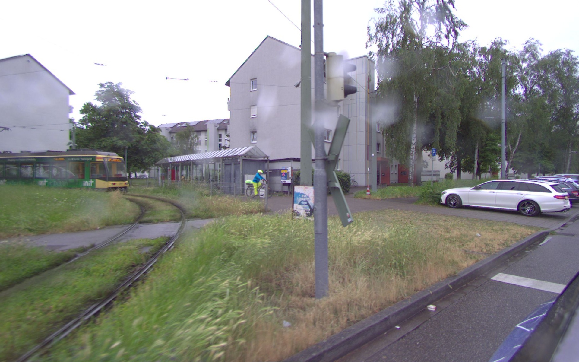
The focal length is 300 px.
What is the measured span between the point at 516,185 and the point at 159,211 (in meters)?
15.0

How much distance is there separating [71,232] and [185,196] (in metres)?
8.98

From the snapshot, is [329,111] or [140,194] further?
[140,194]

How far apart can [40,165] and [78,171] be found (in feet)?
8.79

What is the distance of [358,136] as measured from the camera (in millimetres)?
30451

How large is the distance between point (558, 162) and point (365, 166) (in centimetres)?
5950

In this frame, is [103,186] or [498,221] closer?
[498,221]

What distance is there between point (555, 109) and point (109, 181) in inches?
1942

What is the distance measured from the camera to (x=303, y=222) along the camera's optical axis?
7.18 meters

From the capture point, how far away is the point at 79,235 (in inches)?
290

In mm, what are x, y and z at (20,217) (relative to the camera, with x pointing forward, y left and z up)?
(8094, 7182, -1048)

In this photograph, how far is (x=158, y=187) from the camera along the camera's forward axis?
2212 cm

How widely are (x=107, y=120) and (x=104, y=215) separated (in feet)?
102

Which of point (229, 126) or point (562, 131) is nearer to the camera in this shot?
point (229, 126)

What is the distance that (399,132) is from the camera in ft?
66.4

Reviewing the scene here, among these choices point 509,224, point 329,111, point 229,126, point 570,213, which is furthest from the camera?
point 229,126

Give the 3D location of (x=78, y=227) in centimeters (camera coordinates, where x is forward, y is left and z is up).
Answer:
(814, 564, -130)

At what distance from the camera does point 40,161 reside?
933 inches

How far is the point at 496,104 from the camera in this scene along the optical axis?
27745mm

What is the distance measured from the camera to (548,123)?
111 feet

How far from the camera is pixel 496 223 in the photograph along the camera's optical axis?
951cm

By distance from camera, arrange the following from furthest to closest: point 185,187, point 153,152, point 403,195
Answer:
point 153,152 > point 403,195 > point 185,187

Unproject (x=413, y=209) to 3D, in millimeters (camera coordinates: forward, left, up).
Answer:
(13118, -5608, -1333)
